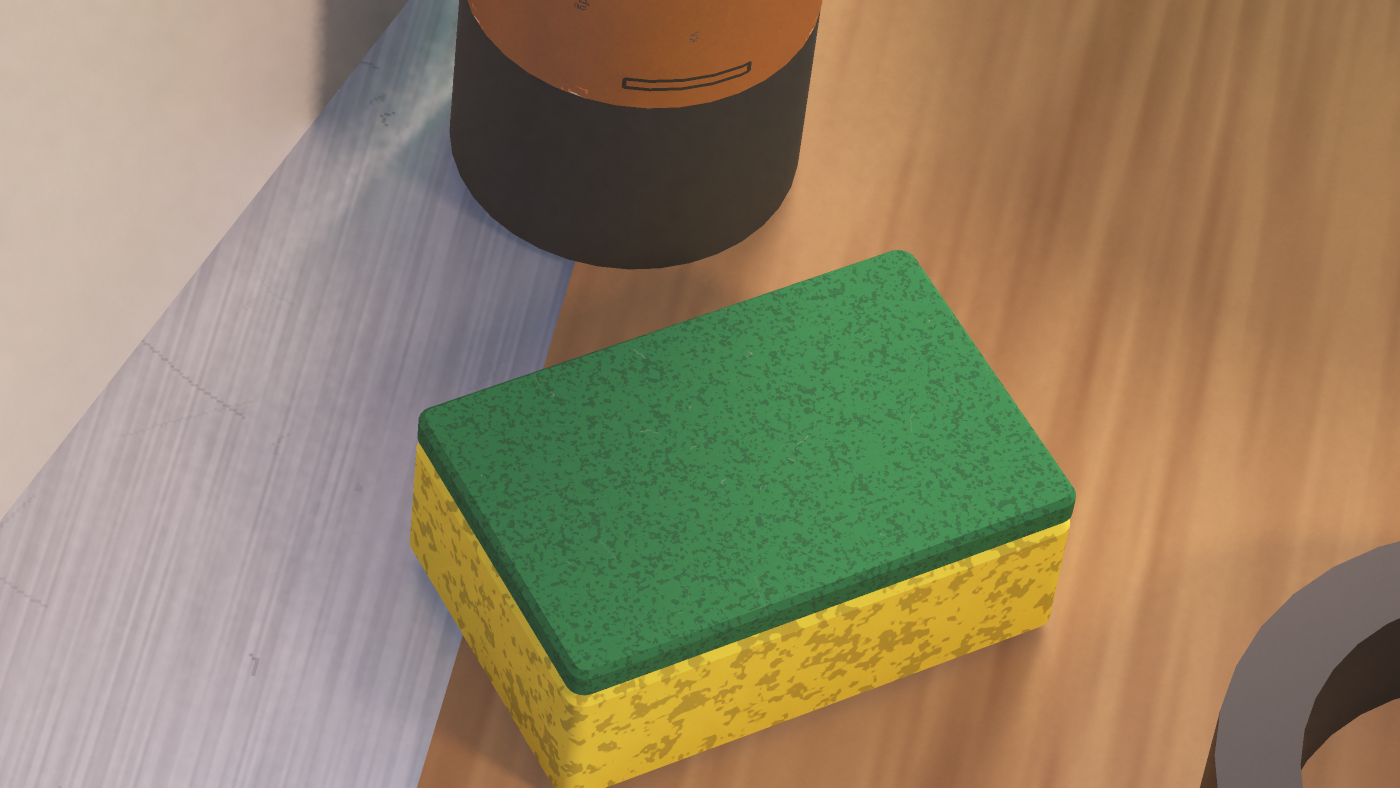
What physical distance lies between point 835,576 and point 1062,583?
2.35 inches

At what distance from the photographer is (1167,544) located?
2.965 ft

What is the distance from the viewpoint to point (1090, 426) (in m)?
0.92

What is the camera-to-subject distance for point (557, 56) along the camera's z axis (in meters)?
0.90

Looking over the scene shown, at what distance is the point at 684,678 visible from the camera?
848 millimetres

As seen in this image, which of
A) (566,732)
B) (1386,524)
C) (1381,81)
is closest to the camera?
(566,732)

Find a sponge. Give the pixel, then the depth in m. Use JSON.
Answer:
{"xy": [737, 520], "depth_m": 0.856}

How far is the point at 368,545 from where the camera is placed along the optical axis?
0.89 meters

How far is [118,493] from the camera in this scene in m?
0.89

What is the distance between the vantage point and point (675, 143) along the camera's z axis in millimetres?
909

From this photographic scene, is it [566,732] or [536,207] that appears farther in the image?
[536,207]

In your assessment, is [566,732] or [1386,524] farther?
[1386,524]

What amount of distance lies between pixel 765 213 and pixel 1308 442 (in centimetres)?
9.9

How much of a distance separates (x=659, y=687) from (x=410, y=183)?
132mm

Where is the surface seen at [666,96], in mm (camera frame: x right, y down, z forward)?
(-5, -48, 899)

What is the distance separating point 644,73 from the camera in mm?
895

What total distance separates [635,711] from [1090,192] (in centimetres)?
15.3

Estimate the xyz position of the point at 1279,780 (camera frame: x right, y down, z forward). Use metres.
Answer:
(0.088, 0.059, 0.845)
